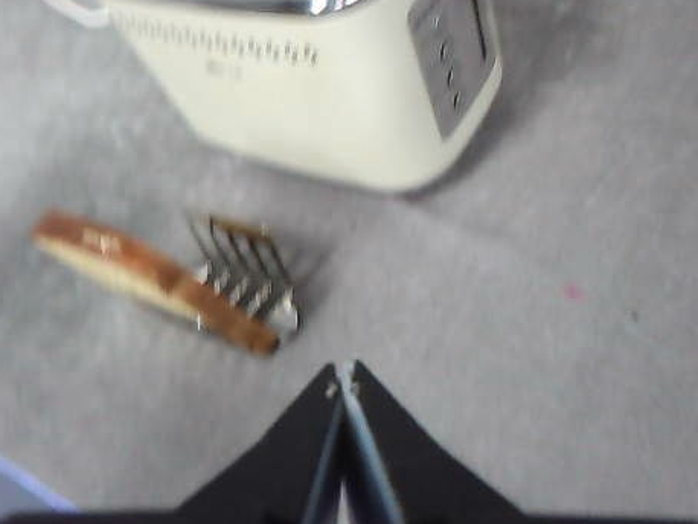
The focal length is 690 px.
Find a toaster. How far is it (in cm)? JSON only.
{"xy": [310, 20], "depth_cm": 35.9}
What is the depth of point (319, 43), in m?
0.369
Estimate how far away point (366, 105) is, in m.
0.405
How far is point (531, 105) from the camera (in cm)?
50.3
